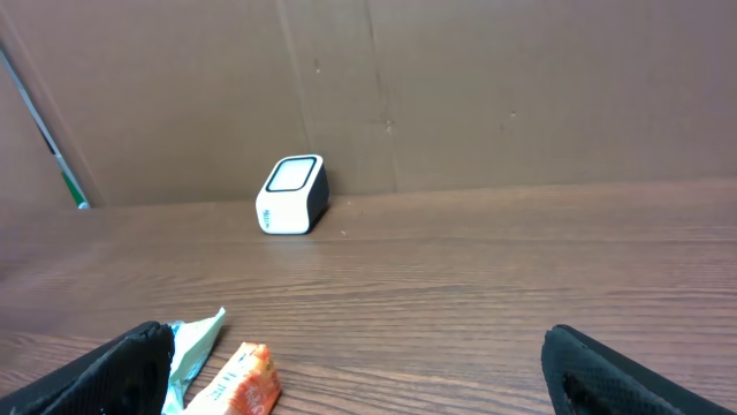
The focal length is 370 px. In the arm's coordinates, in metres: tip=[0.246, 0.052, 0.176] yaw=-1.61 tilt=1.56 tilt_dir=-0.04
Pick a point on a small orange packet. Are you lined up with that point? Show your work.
Small orange packet: at (242, 392)
Going straight down, the gripper lands: below the image
Offset right in the image ~ -0.116 m
Offset up in the image ~ 0.113 m
Image right, in the arm's axes = (cos(yaw), sin(yaw)) = (cos(-1.61), sin(-1.61)) = (-0.039, -0.999)
Image up, in the arm's axes = (-sin(yaw), cos(yaw)) = (0.999, -0.039)
Move = offset right * image right + offset up * image up = -0.116 * (-0.039, -0.999) + 0.113 * (0.999, -0.039) = (0.117, 0.111) m
New position = tip + move = (0.246, 0.052) + (0.117, 0.111) = (0.363, 0.163) m
Distance to move = sqrt(0.117**2 + 0.111**2) = 0.161 m
Lined up (within 0.02 m)? 0.161 >= 0.02, so no
